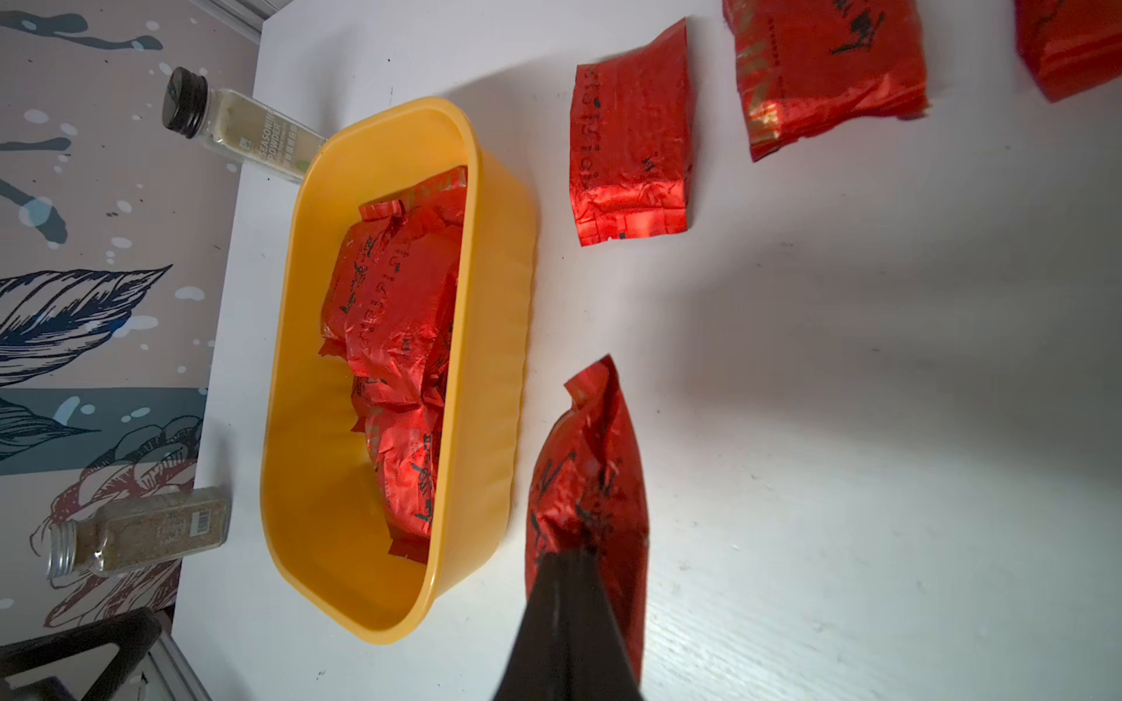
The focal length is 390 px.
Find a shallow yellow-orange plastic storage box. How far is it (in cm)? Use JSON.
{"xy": [321, 507], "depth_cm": 25.7}
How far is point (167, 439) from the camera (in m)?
0.491
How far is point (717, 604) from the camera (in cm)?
16.6
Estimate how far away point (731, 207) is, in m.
0.177
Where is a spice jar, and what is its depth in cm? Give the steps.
Position in the image: (134, 534)
Edges: (129, 499), (145, 566)
Size in pixels = √((145 - 129)² + (566 - 499)²) = 69 px
Physical size ≈ 6.0 cm
Depth = focal length · physical size / size in pixels = 390 · 6.0 / 69 = 33.9 cm
